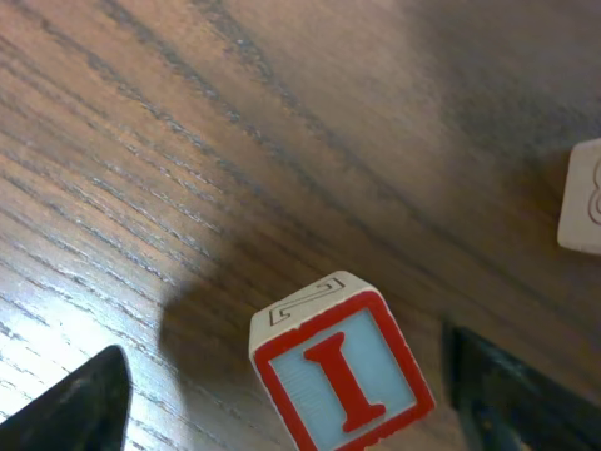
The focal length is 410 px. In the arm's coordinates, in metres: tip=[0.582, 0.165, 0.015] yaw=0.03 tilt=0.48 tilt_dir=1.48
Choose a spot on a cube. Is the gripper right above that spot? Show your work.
Cube: pixel (334, 363)
Spot straight below the gripper: (275, 372)
Gap right in the picture ≈ 0.011 m
Gap up in the picture ≈ 0.007 m
Picture right, in the arm's axes = (cos(yaw), sin(yaw)) = (cos(0.03), sin(0.03)) = (1.000, 0.030)
Picture up, in the arm's axes = (-sin(yaw), cos(yaw)) = (-0.030, 1.000)
Move = gap right * picture right + gap up * picture up = 0.011 * (1.000, 0.030) + 0.007 * (-0.030, 1.000) = (0.011, 0.007) m
Goal = tip + move = (0.582, 0.165) + (0.011, 0.007) = (0.593, 0.172) m
Distance to move = sqrt(0.011^2 + 0.007^2) = 0.013 m
Lined up (within 0.02 m)? 0.013 < 0.02, so yes
